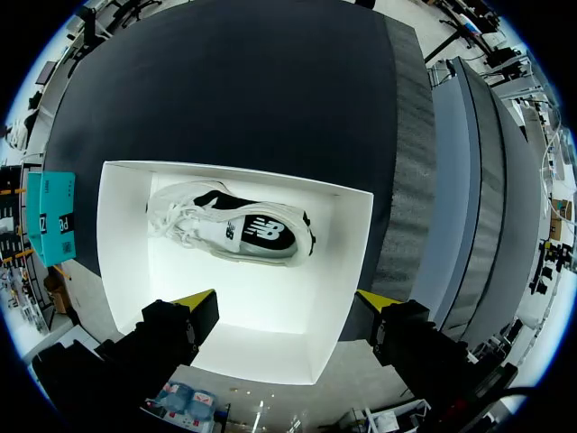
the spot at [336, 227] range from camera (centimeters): 30.0
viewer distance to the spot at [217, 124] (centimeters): 30.8
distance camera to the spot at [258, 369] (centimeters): 24.8
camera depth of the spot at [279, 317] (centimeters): 35.1
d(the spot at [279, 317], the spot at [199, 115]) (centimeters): 43.3
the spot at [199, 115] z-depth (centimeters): 30.5
